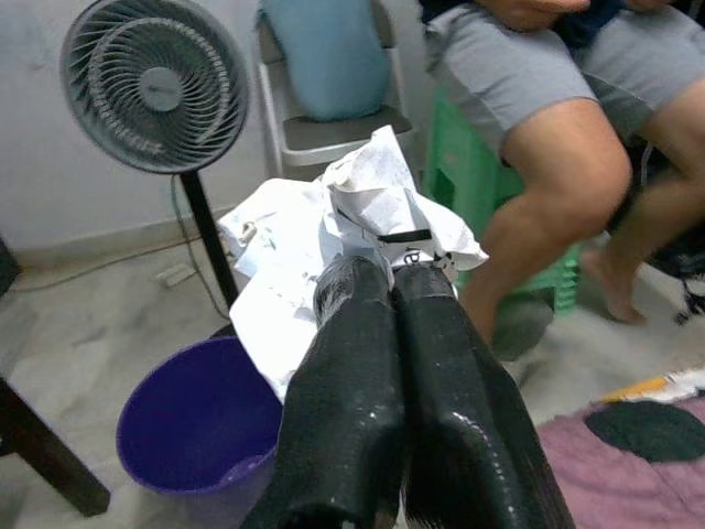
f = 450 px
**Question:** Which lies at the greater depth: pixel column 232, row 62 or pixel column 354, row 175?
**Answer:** pixel column 232, row 62

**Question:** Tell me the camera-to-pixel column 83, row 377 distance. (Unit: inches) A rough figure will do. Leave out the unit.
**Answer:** 44

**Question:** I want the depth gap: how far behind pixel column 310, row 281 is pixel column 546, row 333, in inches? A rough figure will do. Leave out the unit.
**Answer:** 37

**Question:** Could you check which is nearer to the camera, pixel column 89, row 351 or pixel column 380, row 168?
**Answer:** pixel column 380, row 168

